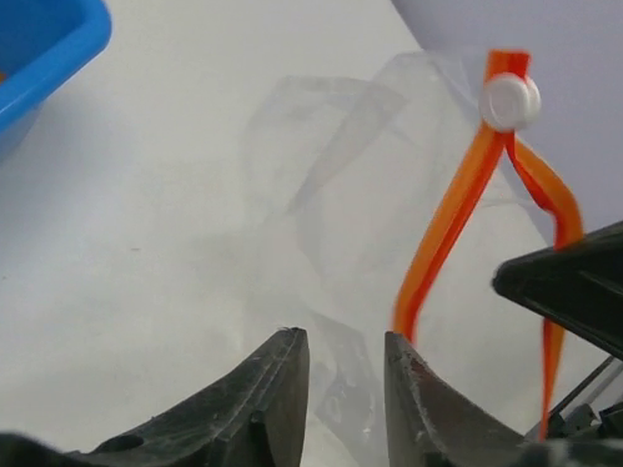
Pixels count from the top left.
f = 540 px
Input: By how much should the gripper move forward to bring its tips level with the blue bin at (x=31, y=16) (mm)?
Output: 269 mm
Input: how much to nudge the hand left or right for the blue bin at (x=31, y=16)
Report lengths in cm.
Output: 21.3 cm left
